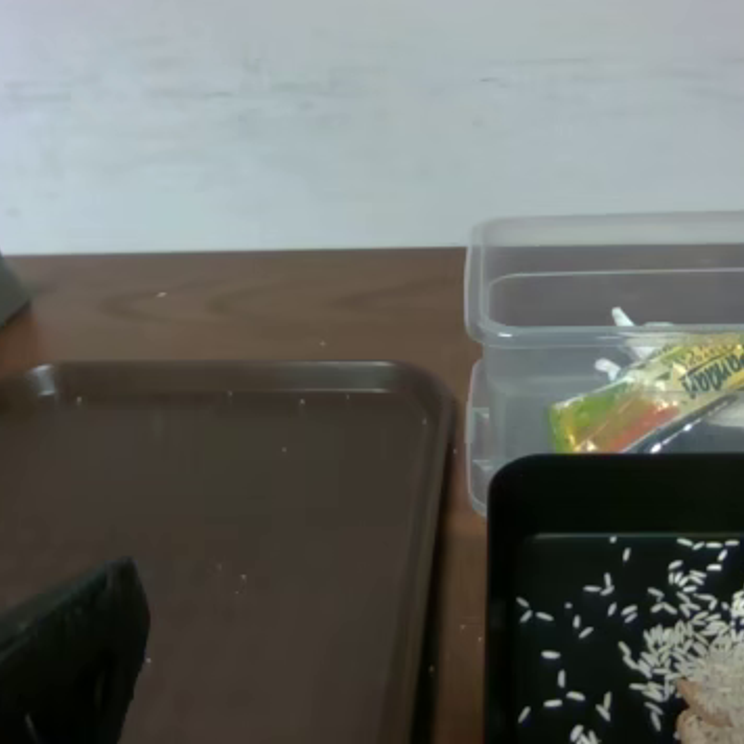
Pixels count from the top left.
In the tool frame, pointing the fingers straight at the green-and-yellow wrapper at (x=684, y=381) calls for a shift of 11 cm right and 8 cm down.
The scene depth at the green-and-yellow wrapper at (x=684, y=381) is 35 cm.
